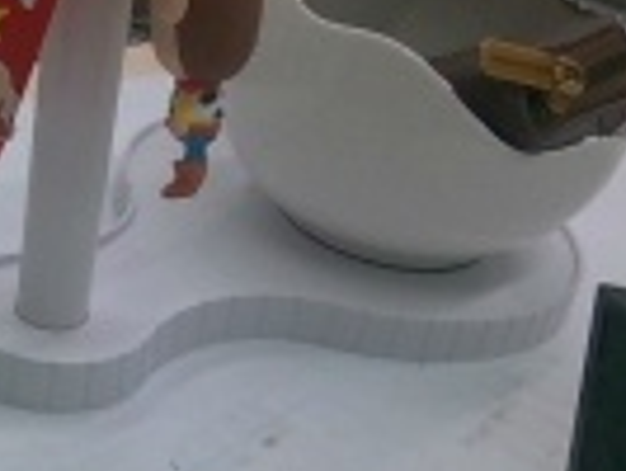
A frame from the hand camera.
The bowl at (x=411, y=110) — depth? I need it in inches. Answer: That's 11.4 in.
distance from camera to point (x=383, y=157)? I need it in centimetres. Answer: Around 29.9 cm.
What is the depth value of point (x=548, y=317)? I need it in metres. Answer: The depth is 0.348 m.
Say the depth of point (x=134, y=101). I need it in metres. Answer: Somewhere near 0.456 m.
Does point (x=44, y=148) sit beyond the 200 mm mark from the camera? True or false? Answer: true
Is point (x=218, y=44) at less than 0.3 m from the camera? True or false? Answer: true
